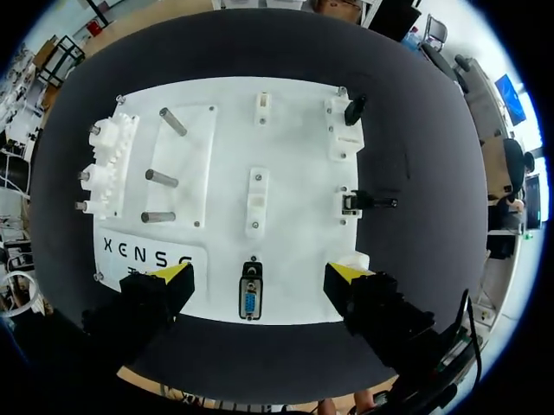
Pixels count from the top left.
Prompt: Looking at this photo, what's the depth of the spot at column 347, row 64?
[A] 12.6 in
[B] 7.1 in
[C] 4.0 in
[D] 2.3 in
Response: [B] 7.1 in

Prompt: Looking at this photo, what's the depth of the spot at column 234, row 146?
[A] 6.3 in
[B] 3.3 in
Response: [A] 6.3 in

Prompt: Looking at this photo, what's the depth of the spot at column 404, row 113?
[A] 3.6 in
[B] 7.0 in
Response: [B] 7.0 in

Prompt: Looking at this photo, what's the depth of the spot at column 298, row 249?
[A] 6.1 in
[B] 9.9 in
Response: [A] 6.1 in

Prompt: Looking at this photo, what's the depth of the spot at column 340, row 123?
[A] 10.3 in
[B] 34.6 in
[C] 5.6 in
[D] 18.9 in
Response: [C] 5.6 in

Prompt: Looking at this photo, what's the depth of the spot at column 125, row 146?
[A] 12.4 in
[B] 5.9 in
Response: [B] 5.9 in

